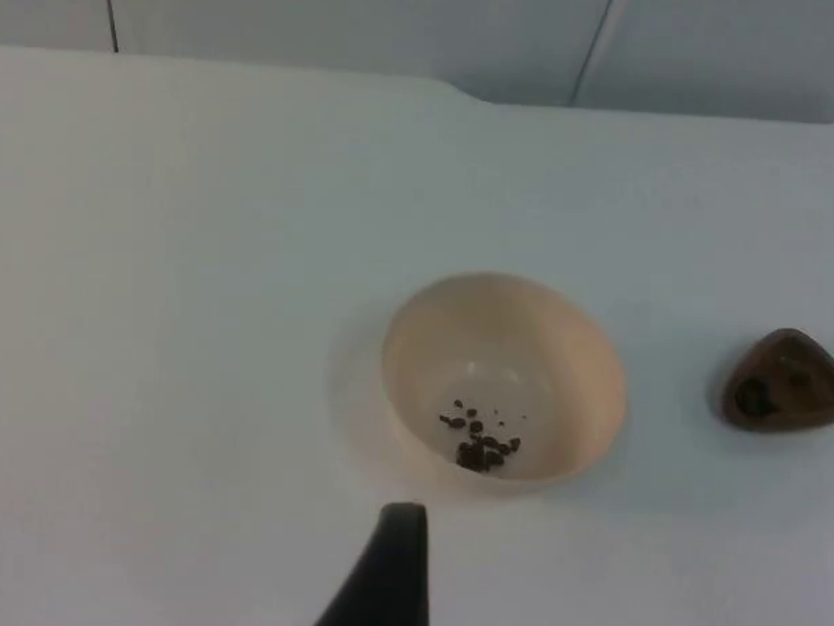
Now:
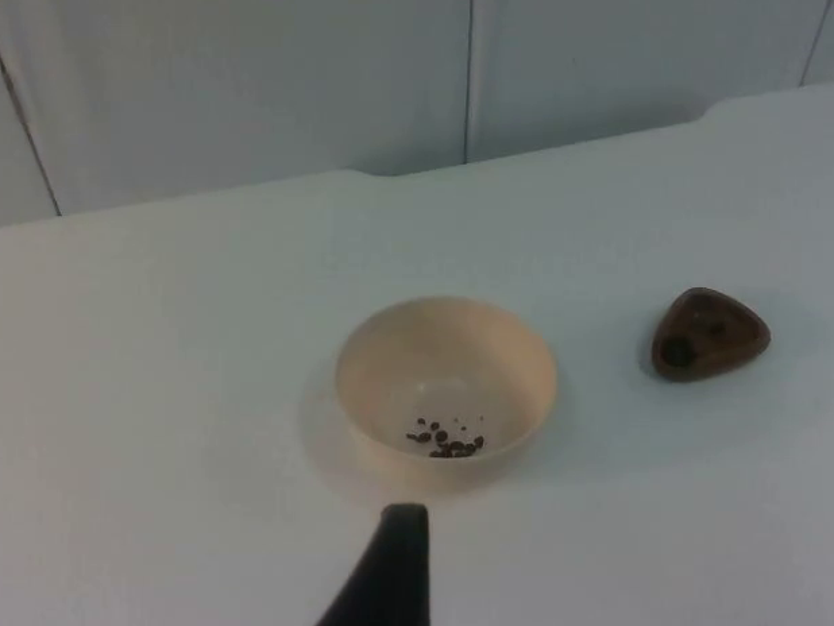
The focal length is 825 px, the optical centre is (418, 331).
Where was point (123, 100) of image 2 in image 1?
out of view
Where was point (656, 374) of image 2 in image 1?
[724, 416]
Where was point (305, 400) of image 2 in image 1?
[340, 344]
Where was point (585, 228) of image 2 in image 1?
[684, 221]
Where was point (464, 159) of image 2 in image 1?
[571, 102]
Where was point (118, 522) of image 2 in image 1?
[112, 434]
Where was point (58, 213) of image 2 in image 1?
[115, 49]
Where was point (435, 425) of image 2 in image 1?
[472, 412]
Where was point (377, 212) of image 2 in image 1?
[463, 141]
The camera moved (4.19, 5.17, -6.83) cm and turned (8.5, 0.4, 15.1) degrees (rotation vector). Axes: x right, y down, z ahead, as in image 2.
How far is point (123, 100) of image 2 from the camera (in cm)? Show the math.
Match in image 1: out of view, so can't triangulate
Estimated depth ≈ 70.7 cm
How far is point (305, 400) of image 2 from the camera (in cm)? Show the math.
Match in image 1: (340, 344)
Lens distortion: small
Corrected for the turn = (340, 344) rotated by (-8.5, -0.4, -15.1) degrees = (355, 487)
Disparity in y = 487 − 400 = 87 px
Pixels from centre = 487 − 331 = 156 px
Depth = (focal length × move down − pixels from centre × move ahead) ÷ disparity = (825 × 5.17 − 156 × (-6.83)) ÷ 87 = (4265.25 − (-1065.48)) ÷ 87 = 5330.73 ÷ 87 = 61.3 cm
